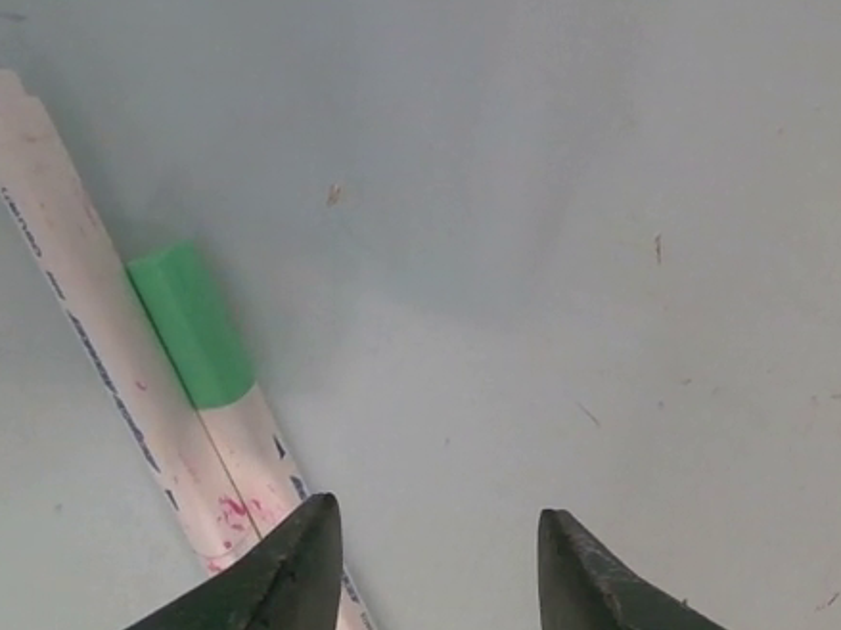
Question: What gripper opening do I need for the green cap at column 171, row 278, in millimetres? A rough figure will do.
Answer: 13

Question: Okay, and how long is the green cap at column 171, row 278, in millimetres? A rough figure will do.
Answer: 30

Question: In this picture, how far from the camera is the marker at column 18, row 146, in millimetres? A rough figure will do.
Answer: 133

